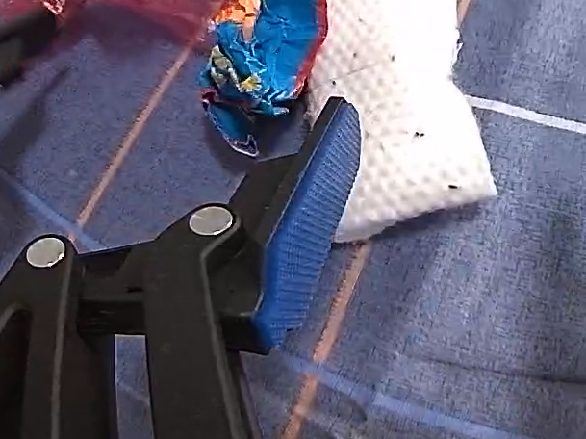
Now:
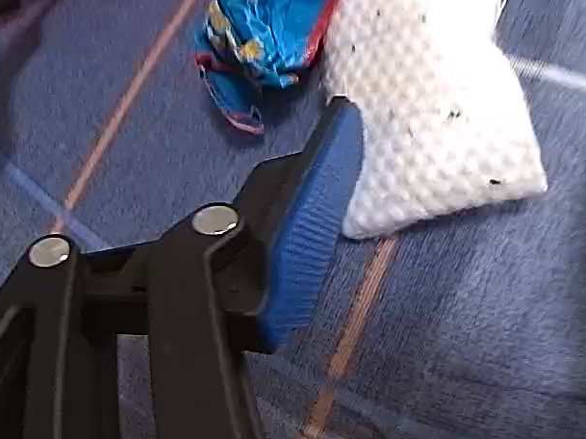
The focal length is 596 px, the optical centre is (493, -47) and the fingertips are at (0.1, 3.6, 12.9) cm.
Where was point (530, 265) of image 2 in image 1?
[484, 263]
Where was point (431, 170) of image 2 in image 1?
[400, 178]
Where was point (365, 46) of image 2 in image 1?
[343, 81]
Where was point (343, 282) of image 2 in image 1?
[326, 282]
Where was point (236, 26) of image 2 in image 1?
[236, 64]
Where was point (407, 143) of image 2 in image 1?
[379, 157]
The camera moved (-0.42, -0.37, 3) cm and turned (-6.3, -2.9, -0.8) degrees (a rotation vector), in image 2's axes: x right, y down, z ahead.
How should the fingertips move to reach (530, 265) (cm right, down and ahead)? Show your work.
In image 1: (484, 263)
Lens distortion: large, but it has little effect on this depth
With the camera's turn undone = (484, 263) rotated by (6.3, 2.9, 0.8) degrees = (510, 184)
Parallax in y = 184 - 265 = -81 px
Pixels from centre = 184 - (-47) = 231 px
Depth = (focal length * move down - pixels from centre * move ahead) / parallax = (596 * (-0.37) - 231 * 3) / (-81) = (-220.52 - 693) / (-81) = -913.52 / (-81) = 11.3 cm
Right of the camera ≈ 0.8 cm
Down from the camera ≈ 6.6 cm
From the fingertips = (right, down, depth) - fingertips = (0.8, 6.6, 11.3) - (0.1, 3.6, 12.9) = (0.7, 3.0, -1.6) cm
Is that point where the fingertips would close? no
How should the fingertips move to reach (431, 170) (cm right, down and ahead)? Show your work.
In image 1: (400, 178)
Lens distortion: too large to triangulate
Estimated depth ≈ 11.6 cm
Right of the camera ≈ -1.3 cm
Down from the camera ≈ 4.4 cm
From the fingertips = (right, down, depth) - fingertips = (-1.3, 4.4, 11.6) - (0.1, 3.6, 12.9) = (-1.4, 0.8, -1.3) cm
Is that point where the fingertips would close? yes
